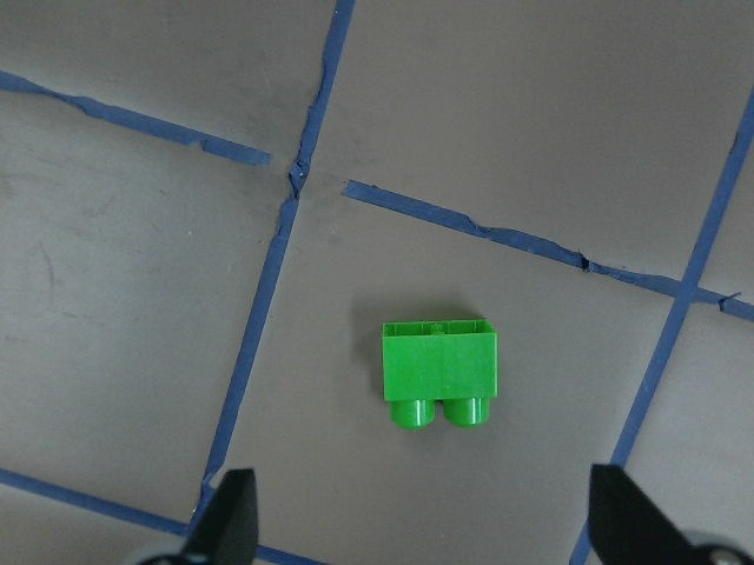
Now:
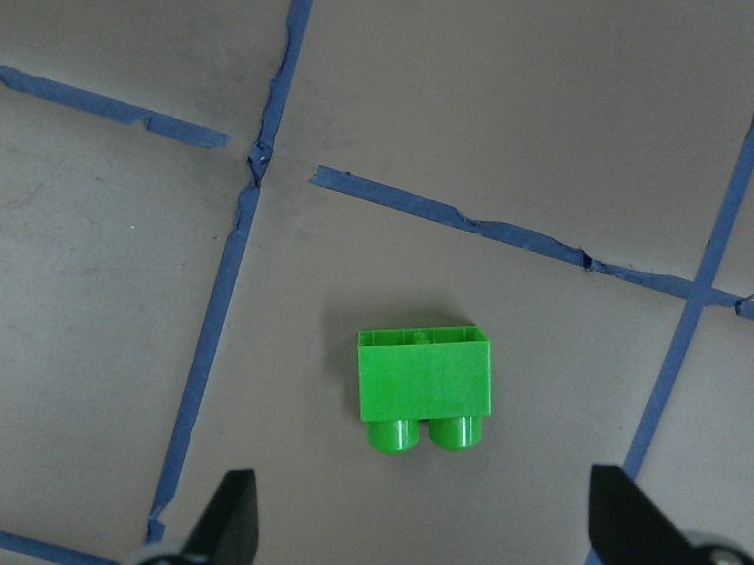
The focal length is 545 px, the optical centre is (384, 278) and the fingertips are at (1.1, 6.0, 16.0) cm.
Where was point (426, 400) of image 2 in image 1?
[440, 383]
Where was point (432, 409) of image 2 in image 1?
[446, 391]
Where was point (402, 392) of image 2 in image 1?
[420, 376]
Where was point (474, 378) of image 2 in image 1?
[483, 365]
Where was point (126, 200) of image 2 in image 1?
[185, 210]
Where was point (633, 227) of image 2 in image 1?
[626, 234]
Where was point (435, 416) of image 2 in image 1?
[448, 397]
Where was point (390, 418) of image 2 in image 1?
[410, 398]
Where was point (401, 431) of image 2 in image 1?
[419, 409]
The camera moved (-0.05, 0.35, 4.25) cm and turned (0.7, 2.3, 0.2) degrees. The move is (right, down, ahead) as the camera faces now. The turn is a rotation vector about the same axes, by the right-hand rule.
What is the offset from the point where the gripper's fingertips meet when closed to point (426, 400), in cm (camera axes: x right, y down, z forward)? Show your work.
In image 1: (440, 383)
Lens distortion: small, but the parallax is too slight for a reliable depth
Estimated depth ≈ 25.7 cm
Right of the camera = (x − centre x) × depth / focal length = (426 − 384) × 25.7 / 545 = 2.0 cm
Down from the camera = (y − centre y) × depth / focal length = (400 − 278) × 25.7 / 545 = 5.8 cm
From the fingertips = (right, down, depth) − fingertips = (2.0, 5.8, 25.7) − (1.1, 6.0, 16.0) = (0.9, -0.2, 9.7) cm
Would closing now pinch that exact spot? no
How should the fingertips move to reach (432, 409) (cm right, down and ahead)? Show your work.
In image 1: (446, 391)
Lens distortion: small
With the camera's turn undone = (446, 391) rotated by (-0.7, -2.3, -0.2) degrees = (424, 397)
Disparity in y = 397 − 409 = -12 px
Pixels from centre = 397 − 278 = 119 px
Depth = (focal length × move down − pixels from centre × move ahead) / disparity = (545 × 0.35 − 119 × 4.25) / (-12) = (190.75 − 505.75) / (-12) = -315 / (-12) = 26.2 cm
Right of the camera = (x − centre x) × depth / focal length = (432 − 384) × 26.2 / 545 = 2.3 cm
Down from the camera = (y − centre y) × depth / focal length = (409 − 278) × 26.2 / 545 = 6.3 cm
From the fingertips = (right, down, depth) − fingertips = (2.3, 6.3, 26.2) − (1.1, 6.0, 16.0) = (1.2, 0.3, 10.2) cm
Would closing now pinch that exact spot? no
